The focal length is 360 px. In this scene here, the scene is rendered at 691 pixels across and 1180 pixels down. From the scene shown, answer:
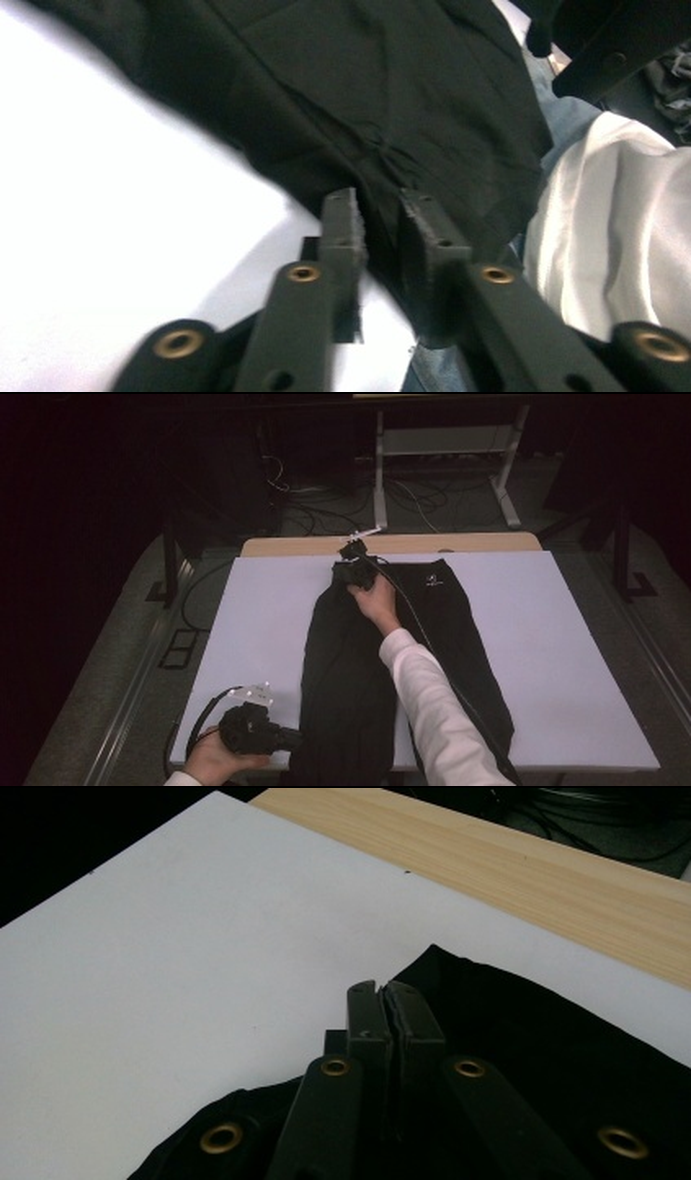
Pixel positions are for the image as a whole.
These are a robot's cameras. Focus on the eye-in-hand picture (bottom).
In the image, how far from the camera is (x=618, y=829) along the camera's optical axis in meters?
1.159

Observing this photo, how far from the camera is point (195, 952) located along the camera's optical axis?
204 millimetres

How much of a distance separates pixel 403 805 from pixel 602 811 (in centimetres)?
132.5

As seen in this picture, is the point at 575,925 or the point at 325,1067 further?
the point at 575,925

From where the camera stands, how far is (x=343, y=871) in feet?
0.731

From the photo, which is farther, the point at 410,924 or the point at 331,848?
the point at 331,848

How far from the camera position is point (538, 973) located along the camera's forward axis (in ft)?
0.538

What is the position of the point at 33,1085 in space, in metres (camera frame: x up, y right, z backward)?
(-0.049, -0.151, -0.170)

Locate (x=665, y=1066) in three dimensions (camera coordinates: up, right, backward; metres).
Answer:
(-0.025, 0.095, -0.105)

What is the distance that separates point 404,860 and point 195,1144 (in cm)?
23.9

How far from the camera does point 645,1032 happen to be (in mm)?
142

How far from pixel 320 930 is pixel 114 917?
142 mm

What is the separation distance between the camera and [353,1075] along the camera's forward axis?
6.7 cm

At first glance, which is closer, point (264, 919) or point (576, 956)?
point (576, 956)

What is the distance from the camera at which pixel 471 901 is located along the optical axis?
0.637ft

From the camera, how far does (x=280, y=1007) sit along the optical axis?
0.175m
